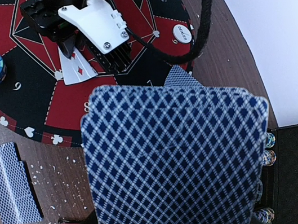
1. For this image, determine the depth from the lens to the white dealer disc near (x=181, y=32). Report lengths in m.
Approx. 0.404 m
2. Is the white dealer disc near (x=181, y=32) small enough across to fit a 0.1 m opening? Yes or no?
Yes
